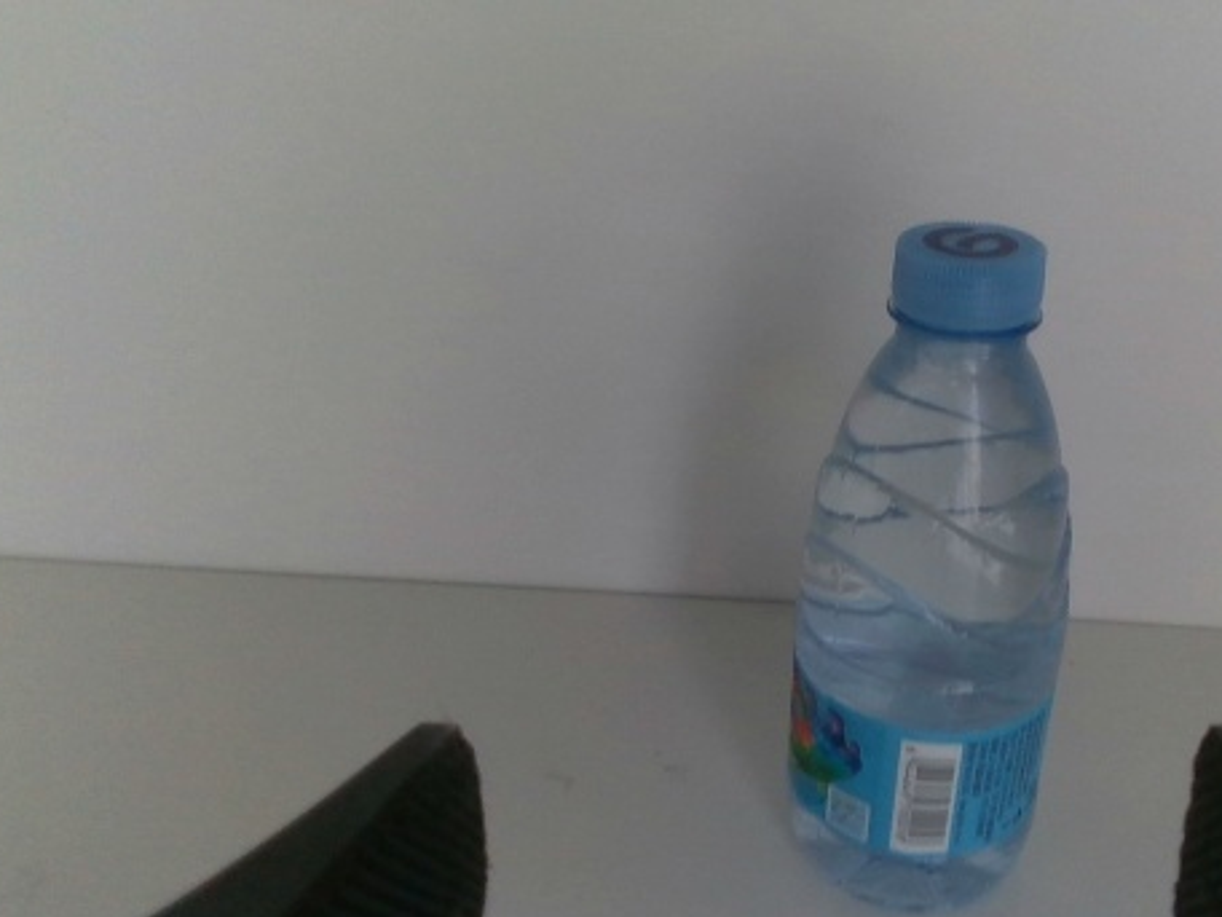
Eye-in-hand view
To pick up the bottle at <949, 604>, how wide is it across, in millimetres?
63mm
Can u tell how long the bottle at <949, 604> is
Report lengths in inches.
6.7in
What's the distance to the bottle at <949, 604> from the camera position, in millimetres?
274mm
